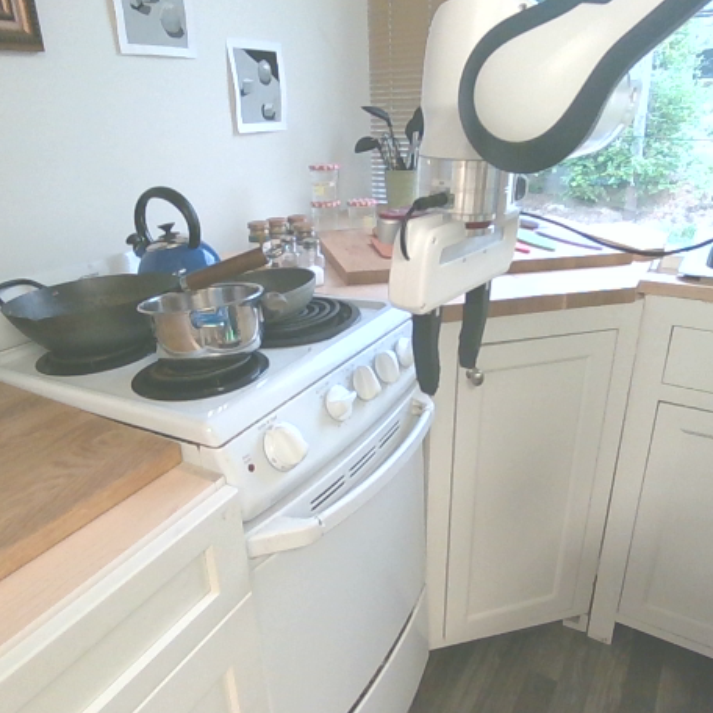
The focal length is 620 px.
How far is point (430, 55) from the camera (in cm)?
52.1
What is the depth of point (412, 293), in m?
0.533
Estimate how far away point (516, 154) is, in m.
0.427
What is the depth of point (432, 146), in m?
0.543
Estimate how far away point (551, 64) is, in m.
0.392
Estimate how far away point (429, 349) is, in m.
0.595
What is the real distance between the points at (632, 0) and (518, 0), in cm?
14.4
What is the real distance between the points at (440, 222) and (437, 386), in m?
0.168
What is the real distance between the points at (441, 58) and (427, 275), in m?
0.178
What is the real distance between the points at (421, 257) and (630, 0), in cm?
22.3
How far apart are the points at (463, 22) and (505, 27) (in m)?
0.097
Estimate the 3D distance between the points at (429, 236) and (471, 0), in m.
0.186
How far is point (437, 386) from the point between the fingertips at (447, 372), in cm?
4.6
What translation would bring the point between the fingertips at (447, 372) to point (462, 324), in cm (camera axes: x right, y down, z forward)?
1.9, -5.3, 1.7
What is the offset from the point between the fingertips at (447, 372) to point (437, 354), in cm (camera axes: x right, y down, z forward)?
-2.1, -1.9, -5.7
